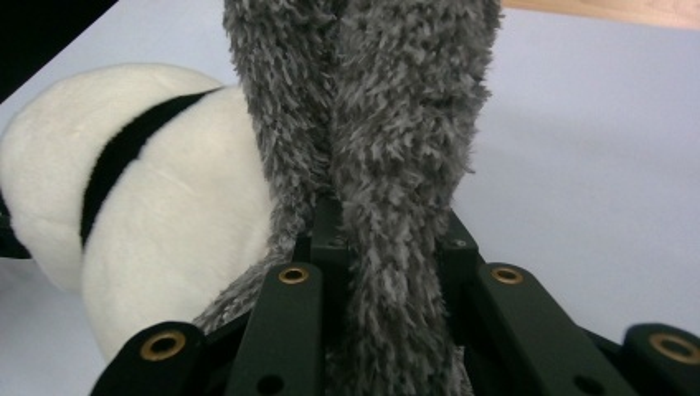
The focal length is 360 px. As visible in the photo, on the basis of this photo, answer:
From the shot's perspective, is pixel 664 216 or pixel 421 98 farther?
pixel 664 216

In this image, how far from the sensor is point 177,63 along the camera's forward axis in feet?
1.193

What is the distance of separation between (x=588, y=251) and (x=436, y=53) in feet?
0.528

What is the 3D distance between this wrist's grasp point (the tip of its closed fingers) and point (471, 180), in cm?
12.5

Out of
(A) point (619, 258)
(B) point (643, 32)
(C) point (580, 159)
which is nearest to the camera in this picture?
(A) point (619, 258)

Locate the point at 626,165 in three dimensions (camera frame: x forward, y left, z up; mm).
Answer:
(198, -154, 18)

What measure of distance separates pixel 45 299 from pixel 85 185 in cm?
17.6

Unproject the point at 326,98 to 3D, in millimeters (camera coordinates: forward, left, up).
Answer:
(97, 6, 27)

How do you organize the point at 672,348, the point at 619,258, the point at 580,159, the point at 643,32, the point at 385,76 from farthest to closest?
1. the point at 643,32
2. the point at 580,159
3. the point at 619,258
4. the point at 385,76
5. the point at 672,348

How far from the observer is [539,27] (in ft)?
0.870

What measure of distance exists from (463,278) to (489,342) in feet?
0.049

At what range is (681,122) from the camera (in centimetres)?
20.2

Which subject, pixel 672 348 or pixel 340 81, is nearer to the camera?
pixel 672 348

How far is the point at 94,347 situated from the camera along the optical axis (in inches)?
8.96

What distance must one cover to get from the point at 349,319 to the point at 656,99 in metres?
0.243

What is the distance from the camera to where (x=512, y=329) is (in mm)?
58

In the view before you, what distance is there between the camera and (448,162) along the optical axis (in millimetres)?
76

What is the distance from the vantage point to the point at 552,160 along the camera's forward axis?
0.691 feet

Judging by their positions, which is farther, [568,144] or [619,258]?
[568,144]

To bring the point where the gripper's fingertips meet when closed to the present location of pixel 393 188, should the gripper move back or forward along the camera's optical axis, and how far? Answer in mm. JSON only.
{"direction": "back", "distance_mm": 37}

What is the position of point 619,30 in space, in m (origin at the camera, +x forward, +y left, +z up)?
(0.246, -0.187, 0.116)

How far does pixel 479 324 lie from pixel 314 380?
0.036m

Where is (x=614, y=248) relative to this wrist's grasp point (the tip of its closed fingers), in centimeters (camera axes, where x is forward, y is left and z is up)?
(6.9, -12.6, -1.9)

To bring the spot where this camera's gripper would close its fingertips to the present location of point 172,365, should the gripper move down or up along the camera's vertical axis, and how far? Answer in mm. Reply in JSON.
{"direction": "down", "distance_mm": 19}

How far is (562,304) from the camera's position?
0.177 meters

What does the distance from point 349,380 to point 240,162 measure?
76 mm

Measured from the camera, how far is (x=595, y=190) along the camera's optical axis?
0.196 m
